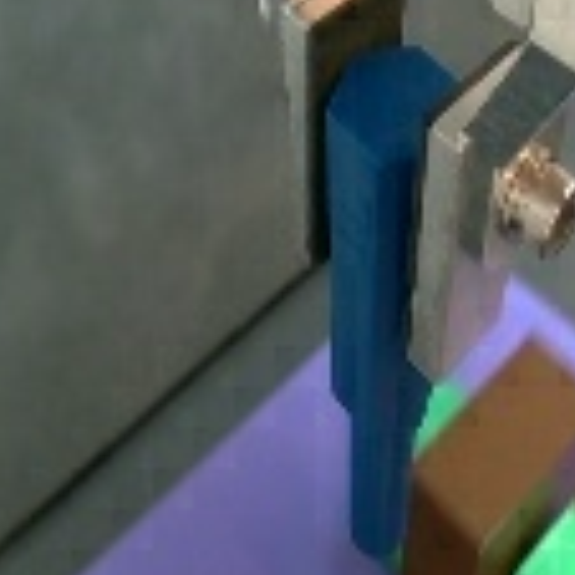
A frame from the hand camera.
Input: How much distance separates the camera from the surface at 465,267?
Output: 0.124 m
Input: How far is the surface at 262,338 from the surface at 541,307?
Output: 0.155 m
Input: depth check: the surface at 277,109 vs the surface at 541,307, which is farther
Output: the surface at 277,109
